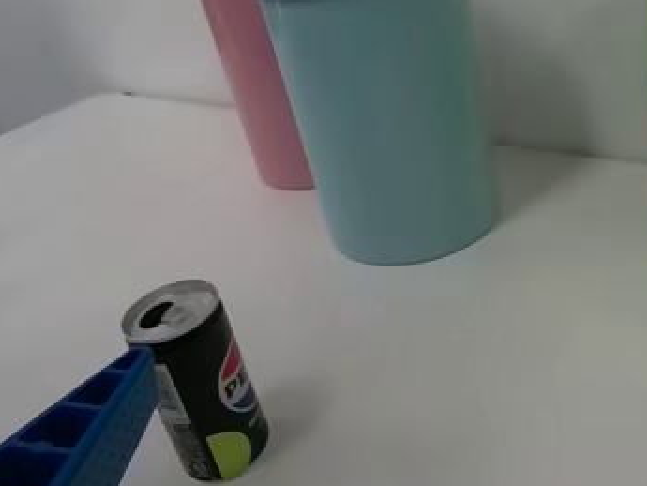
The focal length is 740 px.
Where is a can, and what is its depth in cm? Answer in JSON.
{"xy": [195, 379], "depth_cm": 38.4}
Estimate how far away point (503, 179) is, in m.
0.68
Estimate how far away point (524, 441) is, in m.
0.40
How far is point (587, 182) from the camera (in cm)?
64.8
